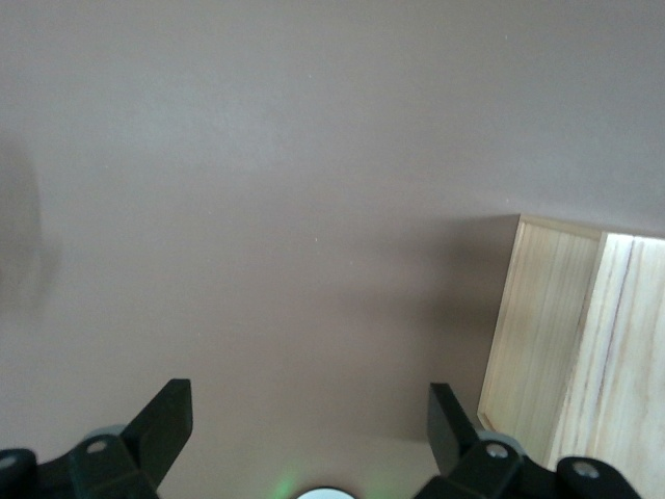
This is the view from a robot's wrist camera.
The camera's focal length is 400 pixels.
Does the block lie on the left-hand or right-hand side of the gripper? Tell me briefly.

Right, as far as I can tell.

gripper pushed 8 inches where it points... still short of the block? (Y/N)

Y

